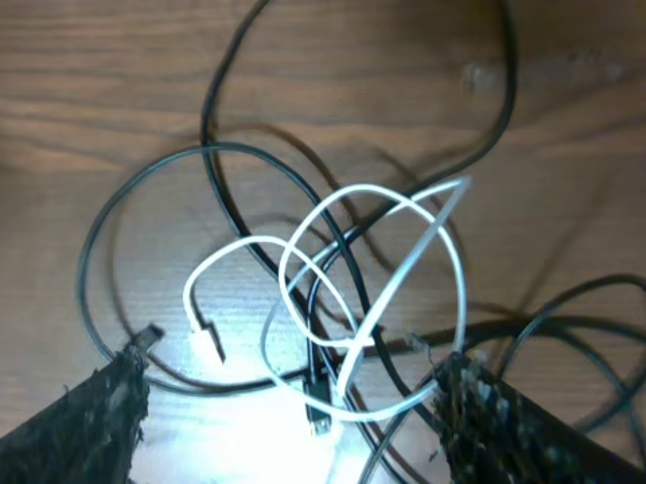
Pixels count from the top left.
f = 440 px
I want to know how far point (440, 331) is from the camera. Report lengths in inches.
Close to 10.7 in.
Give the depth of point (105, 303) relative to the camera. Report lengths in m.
Its depth is about 0.273 m.
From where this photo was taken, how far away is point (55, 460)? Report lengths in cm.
6.2 cm or so.
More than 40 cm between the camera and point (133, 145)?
No
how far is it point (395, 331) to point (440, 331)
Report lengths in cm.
Somewhere around 2.7 cm.
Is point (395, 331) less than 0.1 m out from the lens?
No
